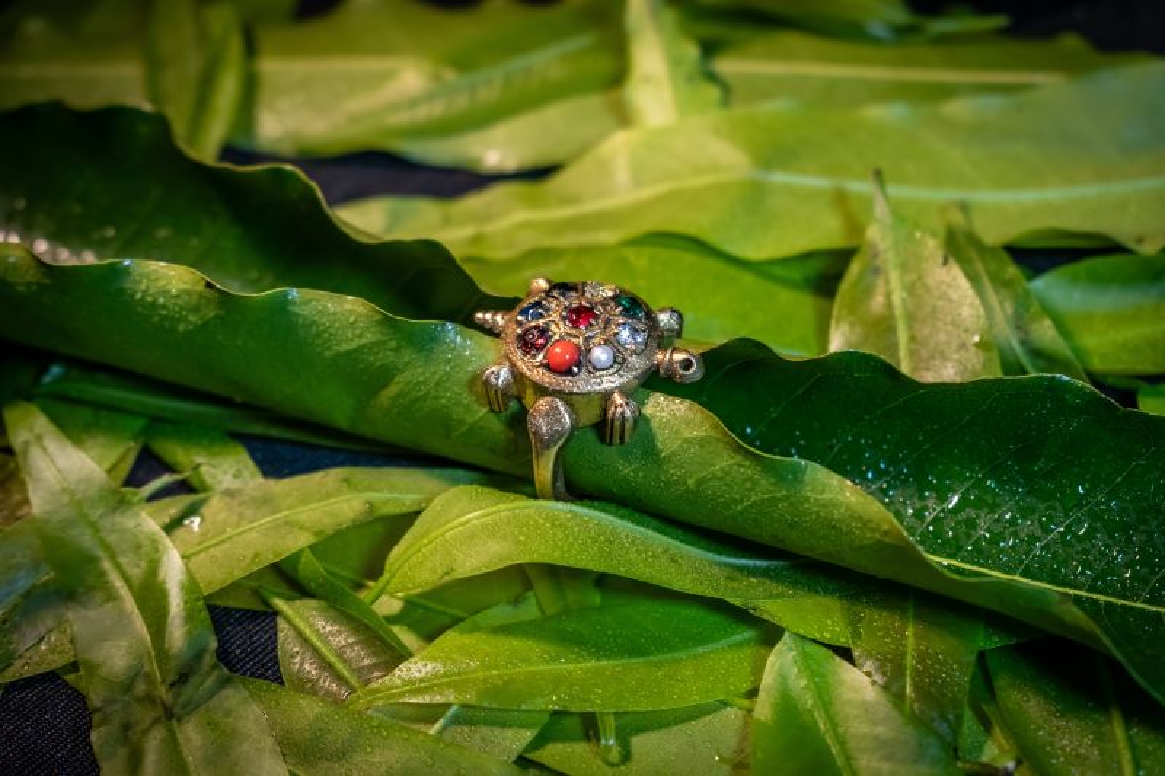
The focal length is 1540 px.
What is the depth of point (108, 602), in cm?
14.9
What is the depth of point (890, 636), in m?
0.142
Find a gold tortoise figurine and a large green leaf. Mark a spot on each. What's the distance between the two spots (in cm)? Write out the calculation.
Gold tortoise figurine: at (581, 363), depth ≈ 14.9 cm
Large green leaf: at (624, 552), depth ≈ 14.6 cm
Offset across the image ≈ 1.8 cm
Depth offset = 14.9 − 14.6 = 0.3 cm
Distance = √(offset across the image² + depth offset²) = √(1.8² + 0.3²) = 1.8 cm
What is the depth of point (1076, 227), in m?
0.186
